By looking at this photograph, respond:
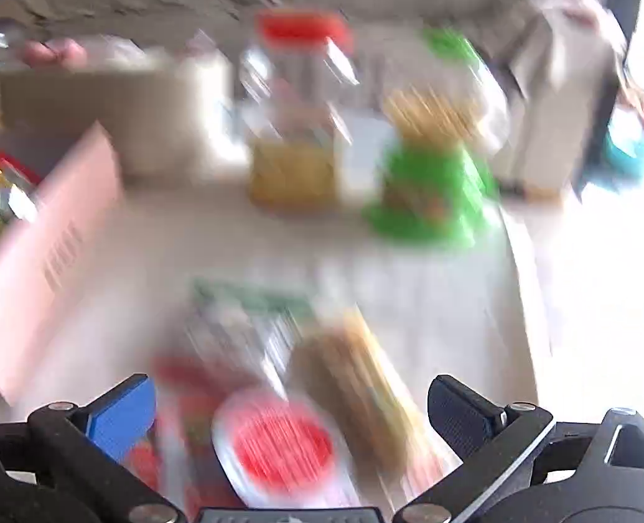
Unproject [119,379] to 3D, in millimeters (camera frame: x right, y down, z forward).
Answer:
(-111, 65, 232)

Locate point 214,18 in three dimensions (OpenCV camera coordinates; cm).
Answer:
(-40.7, -96.4, 161.9)

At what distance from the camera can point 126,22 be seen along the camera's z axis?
5.175 ft

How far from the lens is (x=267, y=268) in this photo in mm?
314

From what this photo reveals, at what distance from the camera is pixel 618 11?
1.370 metres

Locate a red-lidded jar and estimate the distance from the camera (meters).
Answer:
(297, 111), 0.328 meters

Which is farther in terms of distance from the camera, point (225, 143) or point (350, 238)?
point (225, 143)

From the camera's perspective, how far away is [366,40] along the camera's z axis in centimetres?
134.5

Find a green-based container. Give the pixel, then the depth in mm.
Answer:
(434, 186), 326 mm

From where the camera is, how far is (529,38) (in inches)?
47.59

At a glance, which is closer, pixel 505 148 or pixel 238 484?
pixel 238 484

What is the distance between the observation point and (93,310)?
26.8 cm

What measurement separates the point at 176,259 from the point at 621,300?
1.308 metres

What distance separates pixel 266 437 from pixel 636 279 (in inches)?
58.43

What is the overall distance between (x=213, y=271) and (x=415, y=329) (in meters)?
0.138

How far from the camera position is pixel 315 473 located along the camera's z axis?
0.187 meters

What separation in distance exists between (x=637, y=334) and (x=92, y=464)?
4.459 ft

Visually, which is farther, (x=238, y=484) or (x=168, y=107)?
(x=168, y=107)

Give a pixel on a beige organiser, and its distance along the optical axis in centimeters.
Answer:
[122, 111], 33.7 centimeters

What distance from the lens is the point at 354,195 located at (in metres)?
0.394
